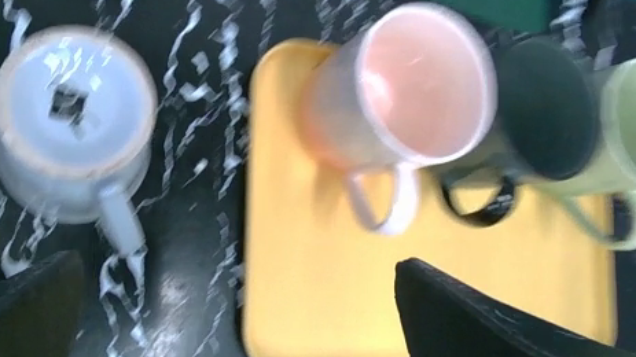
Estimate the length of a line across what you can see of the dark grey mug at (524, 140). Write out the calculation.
Physical size ≈ 12.4 cm
Opposite edges: (477, 226), (571, 56)
Apparent size = √((571 − 477)² + (226 − 56)²) = 194 px
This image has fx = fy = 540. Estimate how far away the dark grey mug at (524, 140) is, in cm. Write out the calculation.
Depth = focal length × physical size ÷ apparent size = 540 × 12.4 ÷ 194 = 34.5 cm
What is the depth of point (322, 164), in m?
0.357
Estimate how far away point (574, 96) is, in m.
0.338
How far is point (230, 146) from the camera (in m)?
0.347
